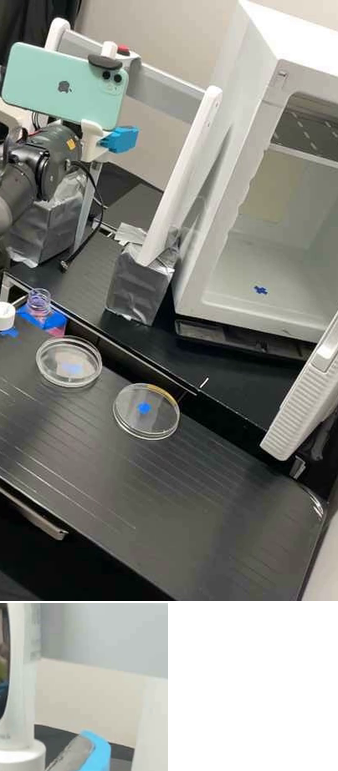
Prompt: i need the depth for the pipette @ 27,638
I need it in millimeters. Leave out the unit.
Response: 167

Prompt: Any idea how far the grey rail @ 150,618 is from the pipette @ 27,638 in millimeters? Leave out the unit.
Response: 63

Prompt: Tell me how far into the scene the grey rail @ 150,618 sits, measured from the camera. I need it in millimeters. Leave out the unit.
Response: 176

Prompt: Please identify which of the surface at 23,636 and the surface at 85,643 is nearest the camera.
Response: surface at 23,636

